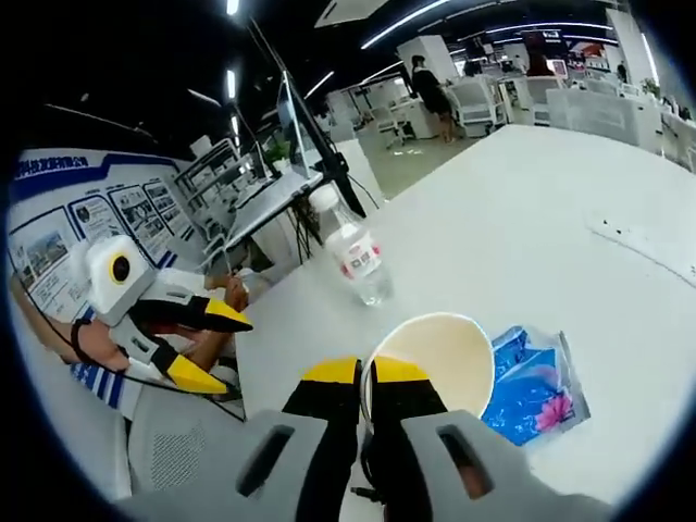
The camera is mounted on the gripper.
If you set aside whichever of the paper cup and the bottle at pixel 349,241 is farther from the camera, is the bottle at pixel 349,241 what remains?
no

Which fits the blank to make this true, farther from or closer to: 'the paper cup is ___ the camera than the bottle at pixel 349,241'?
closer to

